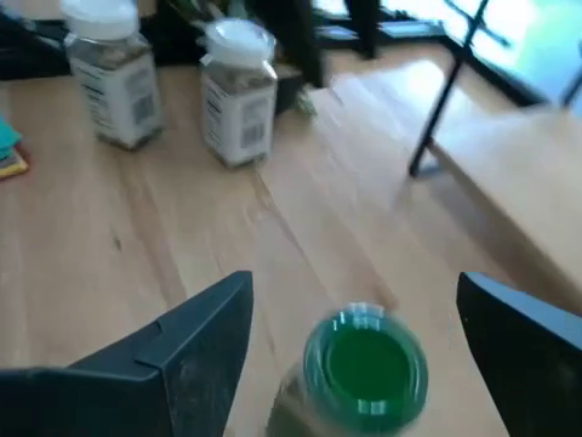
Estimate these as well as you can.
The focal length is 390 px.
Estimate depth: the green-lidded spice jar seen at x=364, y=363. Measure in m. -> 0.133
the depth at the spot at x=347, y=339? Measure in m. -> 0.138
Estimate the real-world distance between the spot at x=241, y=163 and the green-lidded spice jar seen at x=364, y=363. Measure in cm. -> 23.5
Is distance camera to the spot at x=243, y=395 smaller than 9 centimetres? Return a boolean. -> false
